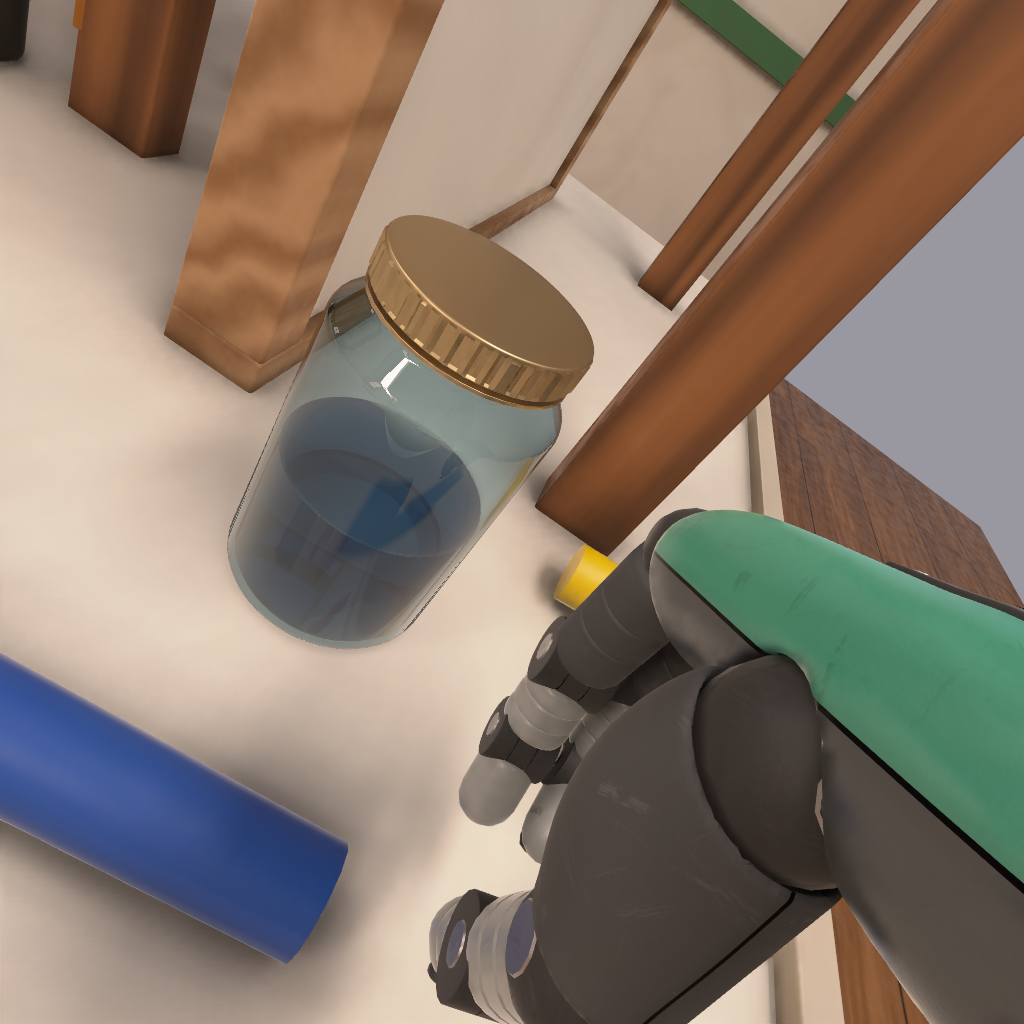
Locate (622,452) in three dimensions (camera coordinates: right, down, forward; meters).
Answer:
(0.067, -0.036, 0.408)

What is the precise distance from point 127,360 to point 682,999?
1.174 feet

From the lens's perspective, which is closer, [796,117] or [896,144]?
[896,144]

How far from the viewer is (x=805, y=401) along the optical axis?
13.743 ft

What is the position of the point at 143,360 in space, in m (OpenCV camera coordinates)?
(-0.189, -0.078, 0.346)

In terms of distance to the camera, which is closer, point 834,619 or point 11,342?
point 834,619

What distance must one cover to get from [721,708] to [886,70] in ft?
1.099

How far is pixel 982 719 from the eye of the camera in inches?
2.69

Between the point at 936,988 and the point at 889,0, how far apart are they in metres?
0.947

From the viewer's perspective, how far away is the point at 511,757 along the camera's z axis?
201 millimetres

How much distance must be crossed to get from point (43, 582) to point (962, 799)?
28.1 cm

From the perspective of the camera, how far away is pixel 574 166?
3796 mm

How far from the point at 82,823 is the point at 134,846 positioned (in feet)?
0.049

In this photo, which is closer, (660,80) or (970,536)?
(660,80)

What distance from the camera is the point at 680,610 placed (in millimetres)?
128

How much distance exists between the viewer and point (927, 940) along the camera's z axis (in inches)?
2.57

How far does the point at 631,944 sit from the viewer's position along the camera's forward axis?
0.096 metres

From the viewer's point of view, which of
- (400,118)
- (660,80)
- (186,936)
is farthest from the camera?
(660,80)

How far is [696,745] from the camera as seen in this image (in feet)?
0.309

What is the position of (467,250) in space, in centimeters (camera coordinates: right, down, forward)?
(-1.6, -9.2, 23.8)

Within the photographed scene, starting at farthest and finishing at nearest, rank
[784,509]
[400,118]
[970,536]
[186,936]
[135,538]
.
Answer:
[970,536] > [784,509] > [400,118] > [135,538] > [186,936]

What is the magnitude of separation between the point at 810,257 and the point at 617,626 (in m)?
0.248

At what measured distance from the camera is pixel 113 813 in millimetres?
184
